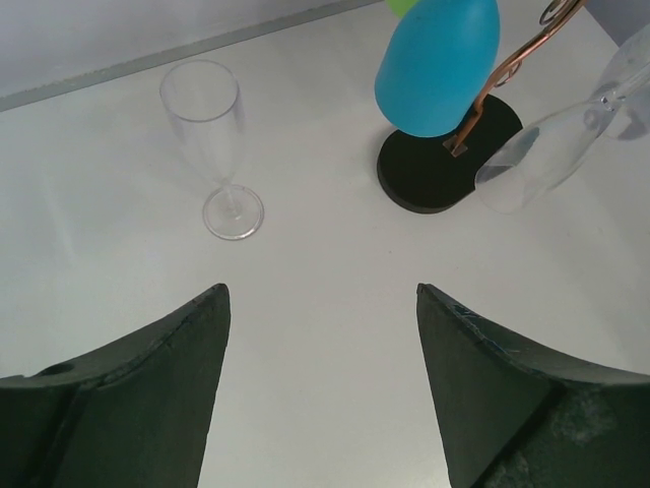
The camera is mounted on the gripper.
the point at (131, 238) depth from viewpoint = 444 mm.
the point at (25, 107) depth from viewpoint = 487 mm.
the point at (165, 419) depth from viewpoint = 90 mm.
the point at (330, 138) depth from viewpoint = 514 mm.
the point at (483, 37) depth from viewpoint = 252 mm.
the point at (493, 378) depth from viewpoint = 82 mm.
